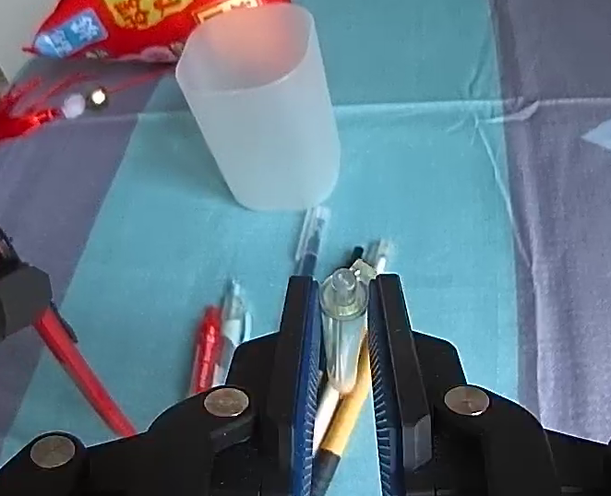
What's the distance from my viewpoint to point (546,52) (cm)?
34.9 centimetres
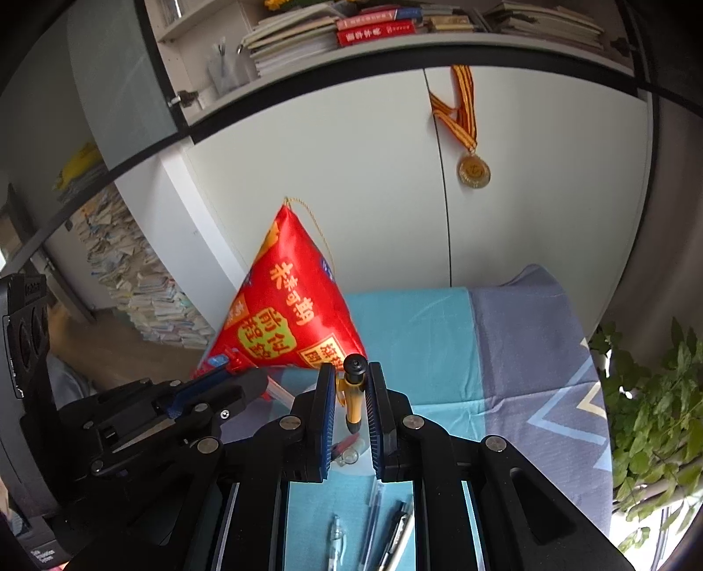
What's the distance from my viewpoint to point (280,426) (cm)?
7.7 centimetres
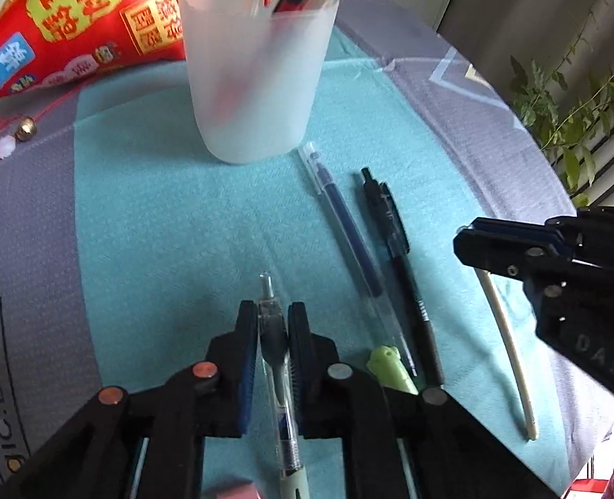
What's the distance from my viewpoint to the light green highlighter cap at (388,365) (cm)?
13.2 centimetres
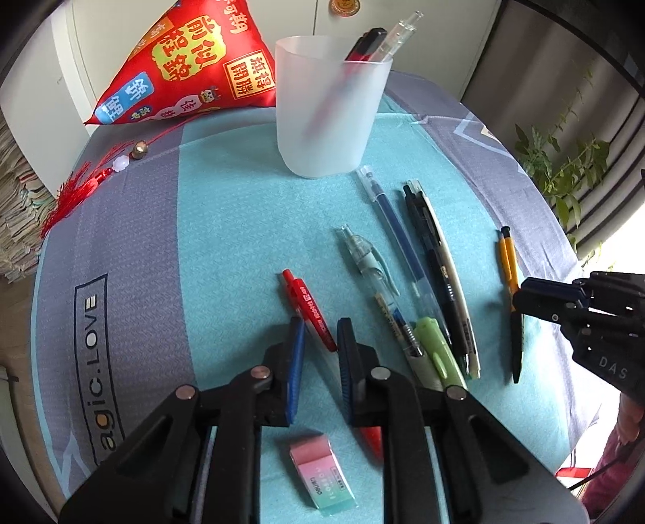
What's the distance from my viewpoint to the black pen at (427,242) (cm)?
15.6 centimetres
